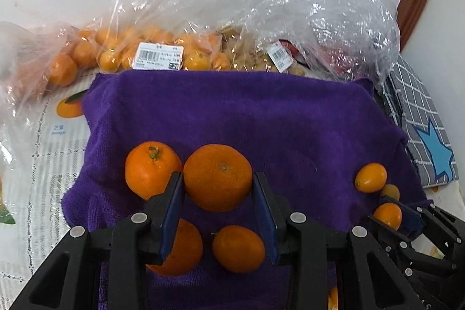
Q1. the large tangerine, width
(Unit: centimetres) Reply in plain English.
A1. Best guess: 3.8 centimeters.

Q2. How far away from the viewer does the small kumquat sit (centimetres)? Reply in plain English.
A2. The small kumquat sits about 12.6 centimeters away.

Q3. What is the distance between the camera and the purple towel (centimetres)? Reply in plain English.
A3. 22.9 centimeters from the camera.

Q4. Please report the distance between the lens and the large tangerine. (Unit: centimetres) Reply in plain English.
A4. I'd estimate 10.5 centimeters.

